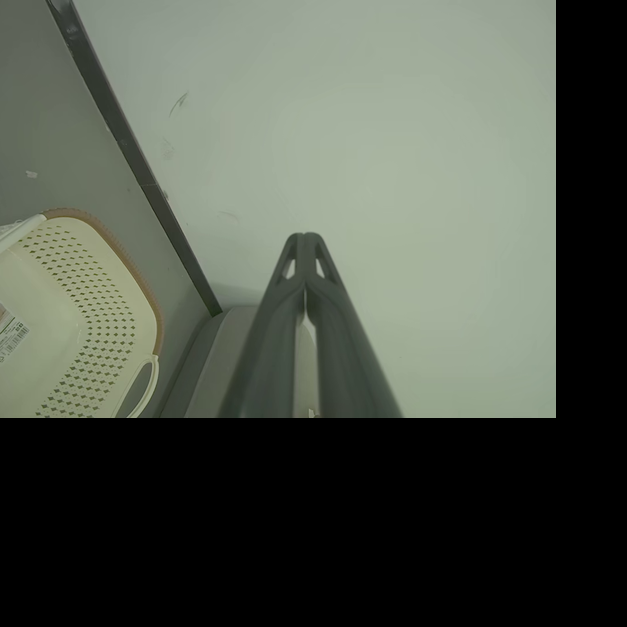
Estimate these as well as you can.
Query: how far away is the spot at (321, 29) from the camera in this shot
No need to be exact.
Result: 34 cm
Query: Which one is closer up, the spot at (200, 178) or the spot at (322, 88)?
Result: The spot at (322, 88)
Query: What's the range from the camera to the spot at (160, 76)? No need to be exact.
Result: 42 cm
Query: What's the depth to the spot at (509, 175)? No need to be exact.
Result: 36 cm
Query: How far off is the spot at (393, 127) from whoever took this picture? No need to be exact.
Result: 37 cm
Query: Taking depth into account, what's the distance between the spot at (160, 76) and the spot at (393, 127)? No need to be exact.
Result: 34 cm
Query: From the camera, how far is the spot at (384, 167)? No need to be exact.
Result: 40 cm
